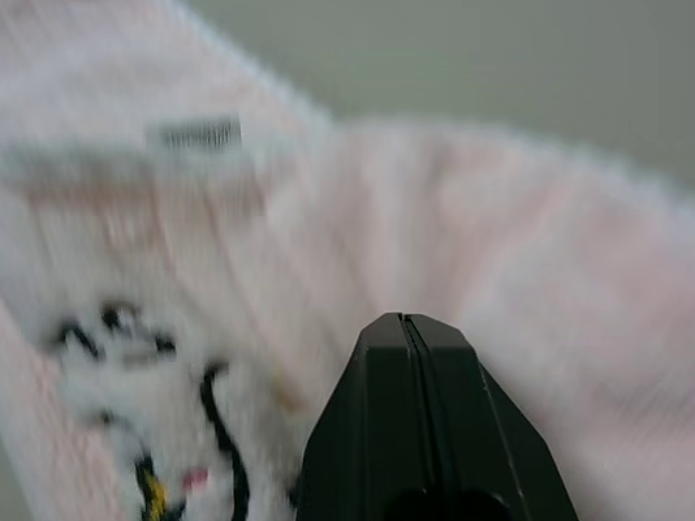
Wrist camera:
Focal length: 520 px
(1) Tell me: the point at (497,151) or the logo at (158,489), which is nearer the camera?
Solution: the logo at (158,489)
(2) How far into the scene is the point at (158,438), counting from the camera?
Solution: 8.1 centimeters
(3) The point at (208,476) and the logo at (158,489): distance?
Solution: 1.0 centimeters
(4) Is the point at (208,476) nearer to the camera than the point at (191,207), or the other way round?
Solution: the point at (208,476)
